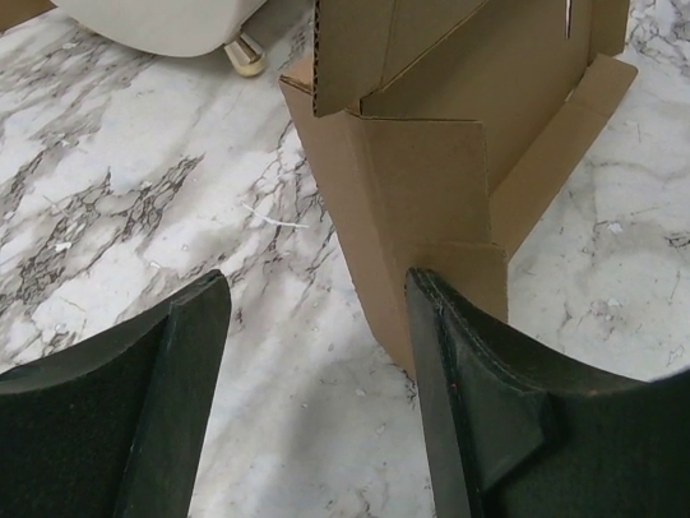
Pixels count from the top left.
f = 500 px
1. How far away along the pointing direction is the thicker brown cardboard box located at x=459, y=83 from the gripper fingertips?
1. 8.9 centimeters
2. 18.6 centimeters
1
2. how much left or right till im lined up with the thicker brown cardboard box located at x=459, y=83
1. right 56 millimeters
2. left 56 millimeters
1
